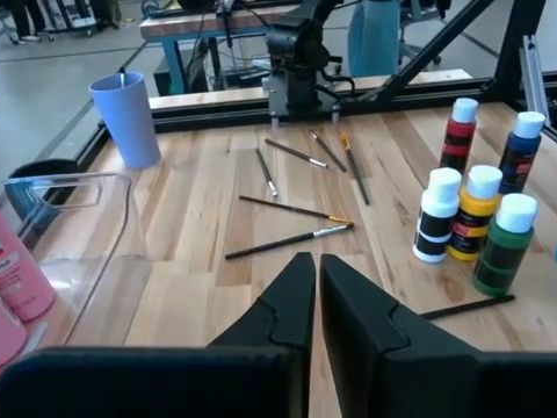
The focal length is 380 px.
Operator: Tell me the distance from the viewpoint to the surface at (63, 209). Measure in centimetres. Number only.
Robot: 52.7
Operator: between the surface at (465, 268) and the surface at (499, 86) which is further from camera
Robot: surface at (499, 86)
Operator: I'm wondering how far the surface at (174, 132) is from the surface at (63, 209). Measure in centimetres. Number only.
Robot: 24.2
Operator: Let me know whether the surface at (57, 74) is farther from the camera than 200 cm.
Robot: yes
